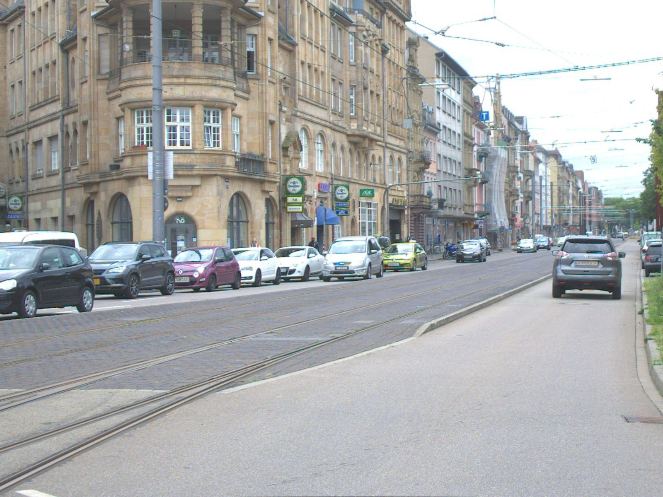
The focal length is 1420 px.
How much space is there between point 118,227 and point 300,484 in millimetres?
59568

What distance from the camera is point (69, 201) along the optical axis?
78400 mm

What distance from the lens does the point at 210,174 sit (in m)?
61.9

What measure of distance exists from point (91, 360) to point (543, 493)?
9.64 meters

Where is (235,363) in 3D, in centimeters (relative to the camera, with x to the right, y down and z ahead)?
(-112, 135, 1670)

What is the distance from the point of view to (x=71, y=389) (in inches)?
557

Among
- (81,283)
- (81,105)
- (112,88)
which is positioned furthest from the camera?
(81,105)

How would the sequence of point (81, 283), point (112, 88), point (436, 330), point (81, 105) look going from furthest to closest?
point (81, 105) > point (112, 88) > point (81, 283) > point (436, 330)

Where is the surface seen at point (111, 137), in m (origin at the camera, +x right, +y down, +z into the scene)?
(-10.51, -5.27, 68.06)

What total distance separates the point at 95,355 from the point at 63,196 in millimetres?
62788

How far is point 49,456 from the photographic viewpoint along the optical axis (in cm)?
970

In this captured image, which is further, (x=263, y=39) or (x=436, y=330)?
(x=263, y=39)

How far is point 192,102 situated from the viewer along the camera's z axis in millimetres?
61397

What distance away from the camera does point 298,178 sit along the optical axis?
74488mm

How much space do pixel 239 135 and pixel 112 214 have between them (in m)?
9.27

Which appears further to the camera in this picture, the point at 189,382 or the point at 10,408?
the point at 189,382

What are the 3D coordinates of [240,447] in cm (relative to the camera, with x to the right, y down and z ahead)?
(-65, 141, 1017)

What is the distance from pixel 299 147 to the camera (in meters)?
74.8

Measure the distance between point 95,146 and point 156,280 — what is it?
3110 centimetres

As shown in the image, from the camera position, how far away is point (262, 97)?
68.5m

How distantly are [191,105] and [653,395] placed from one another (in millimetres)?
49271

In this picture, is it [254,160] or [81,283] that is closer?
[81,283]

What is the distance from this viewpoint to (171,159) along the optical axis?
170 ft
